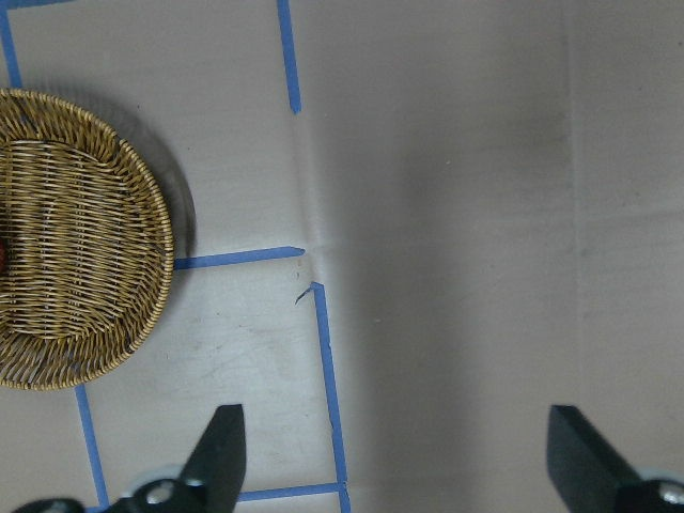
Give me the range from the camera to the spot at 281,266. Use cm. Approximately 45.1 cm
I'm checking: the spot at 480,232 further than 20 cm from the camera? Yes
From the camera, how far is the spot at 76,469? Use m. Approximately 0.486 m
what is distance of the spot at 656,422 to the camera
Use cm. Approximately 48.2 cm
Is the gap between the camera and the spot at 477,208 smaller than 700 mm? Yes
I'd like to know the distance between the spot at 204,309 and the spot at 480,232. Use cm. Approximately 25.9 cm
